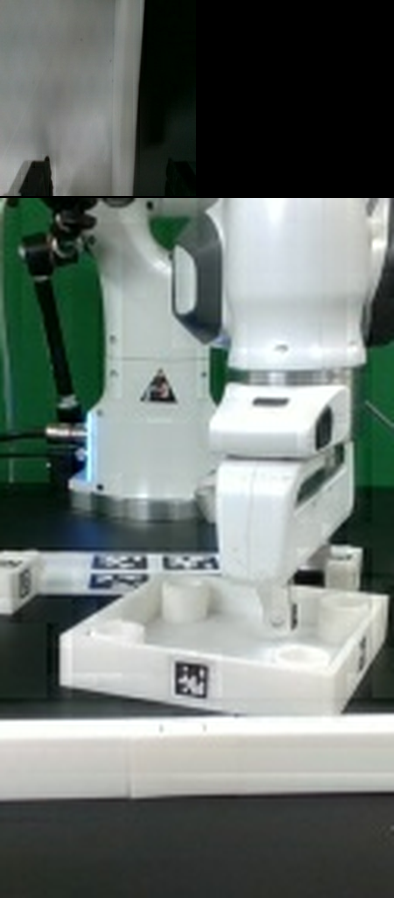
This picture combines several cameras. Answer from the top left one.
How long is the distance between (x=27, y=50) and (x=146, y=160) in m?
0.085

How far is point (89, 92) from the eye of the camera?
0.276 feet

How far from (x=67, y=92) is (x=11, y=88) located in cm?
3.2

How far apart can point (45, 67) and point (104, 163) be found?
5.1 centimetres

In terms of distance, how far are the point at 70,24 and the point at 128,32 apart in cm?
3.2

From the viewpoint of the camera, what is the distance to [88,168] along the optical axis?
0.095 meters

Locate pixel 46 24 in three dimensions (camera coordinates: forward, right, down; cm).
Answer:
(7.5, -2.9, -2.2)

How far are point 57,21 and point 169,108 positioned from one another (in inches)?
2.93

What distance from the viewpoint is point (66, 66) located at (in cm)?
8.0

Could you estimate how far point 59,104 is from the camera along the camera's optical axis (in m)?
0.085

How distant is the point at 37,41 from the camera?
77 mm

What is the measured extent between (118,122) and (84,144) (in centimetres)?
2.4

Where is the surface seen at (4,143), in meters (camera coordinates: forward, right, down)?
(0.088, -0.060, 0.017)

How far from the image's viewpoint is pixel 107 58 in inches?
3.16

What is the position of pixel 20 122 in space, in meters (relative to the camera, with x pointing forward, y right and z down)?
(0.086, -0.049, 0.009)

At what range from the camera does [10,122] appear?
0.281 feet

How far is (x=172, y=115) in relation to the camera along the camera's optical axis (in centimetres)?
9.0

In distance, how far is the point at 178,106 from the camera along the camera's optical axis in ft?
0.293
